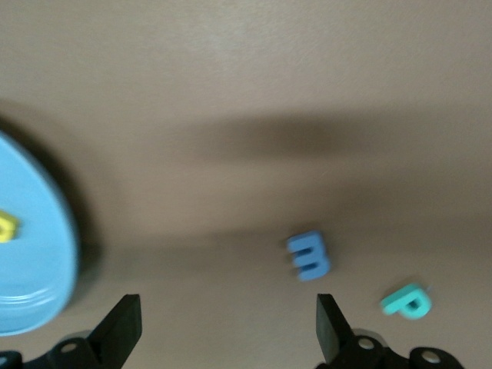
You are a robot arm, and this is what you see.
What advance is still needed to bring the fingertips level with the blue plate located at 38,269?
82 mm

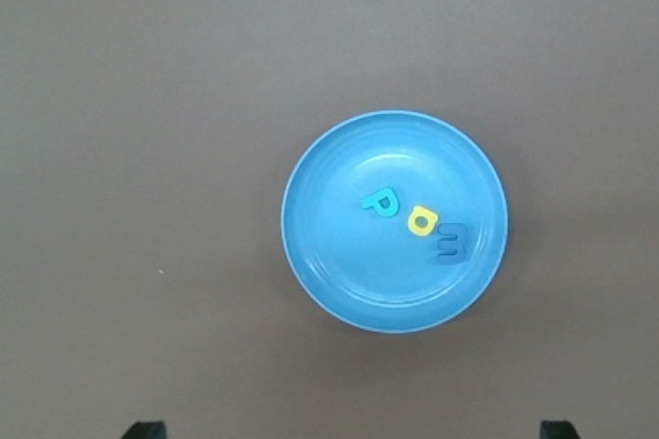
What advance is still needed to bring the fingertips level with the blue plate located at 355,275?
407 mm

